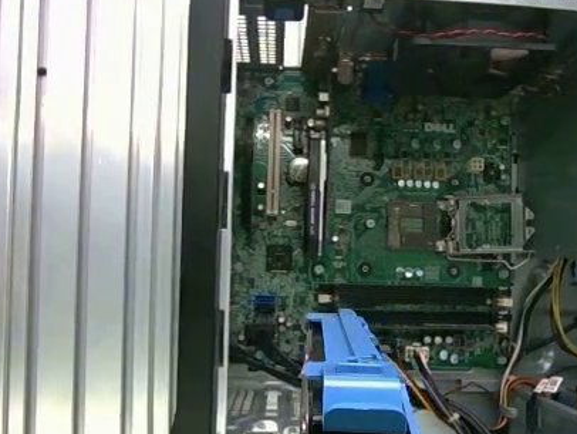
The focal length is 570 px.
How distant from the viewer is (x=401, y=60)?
1.199 feet

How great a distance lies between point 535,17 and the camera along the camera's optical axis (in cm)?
34.0

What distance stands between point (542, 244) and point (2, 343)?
44.8 cm

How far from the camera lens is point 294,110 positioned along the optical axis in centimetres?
47.8

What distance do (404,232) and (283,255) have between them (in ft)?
0.337

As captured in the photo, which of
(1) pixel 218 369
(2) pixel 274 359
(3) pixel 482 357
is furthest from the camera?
(3) pixel 482 357

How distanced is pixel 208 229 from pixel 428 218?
8.95 inches

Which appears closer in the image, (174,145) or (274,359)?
(274,359)

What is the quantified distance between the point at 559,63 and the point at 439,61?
103 millimetres

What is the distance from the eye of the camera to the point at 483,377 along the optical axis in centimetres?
46.3

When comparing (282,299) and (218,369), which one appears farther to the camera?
(282,299)

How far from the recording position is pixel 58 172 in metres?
0.490

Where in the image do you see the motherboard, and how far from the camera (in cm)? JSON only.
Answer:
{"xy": [404, 197], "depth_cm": 47.4}

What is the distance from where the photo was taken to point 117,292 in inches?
18.83

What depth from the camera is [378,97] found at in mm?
469

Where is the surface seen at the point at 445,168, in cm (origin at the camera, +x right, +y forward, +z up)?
(13.2, 47.3, 4.0)

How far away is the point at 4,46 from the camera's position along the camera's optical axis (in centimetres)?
50.3

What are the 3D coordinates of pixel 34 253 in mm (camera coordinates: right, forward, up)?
(-213, 482, -32)
